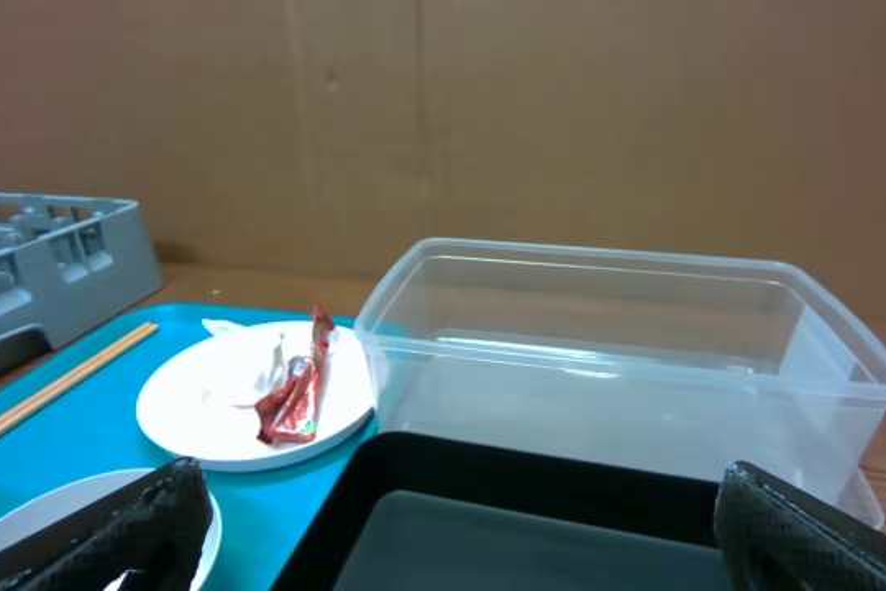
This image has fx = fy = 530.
Query: Side offset from my fingertips to the red wrapper? (Unit: millimeters) No need to be exact. Number only. Count right as positive.
Result: -127
Query: Please estimate how far the red wrapper lies ahead of the gripper tips along its pointing axis. (Unit: millimeters) No need to be exact. Number only.
Result: 244
